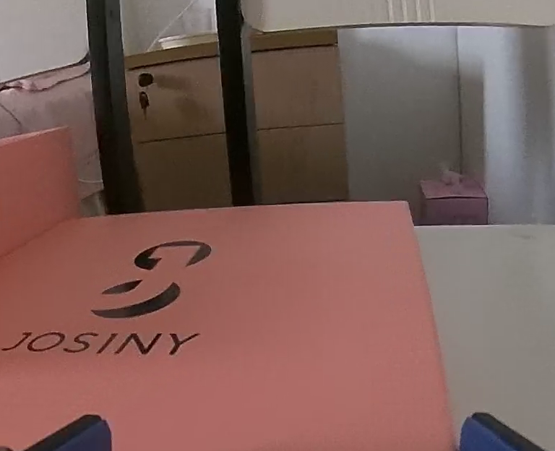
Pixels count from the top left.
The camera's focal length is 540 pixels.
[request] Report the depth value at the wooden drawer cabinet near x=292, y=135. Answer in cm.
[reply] 97.7 cm
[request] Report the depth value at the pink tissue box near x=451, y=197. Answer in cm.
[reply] 107.6 cm
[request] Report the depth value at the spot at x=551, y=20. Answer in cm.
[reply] 41.8 cm
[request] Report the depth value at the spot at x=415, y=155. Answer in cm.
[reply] 136.6 cm
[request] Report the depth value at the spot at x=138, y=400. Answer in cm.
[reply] 16.7 cm
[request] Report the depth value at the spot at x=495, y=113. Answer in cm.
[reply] 90.8 cm
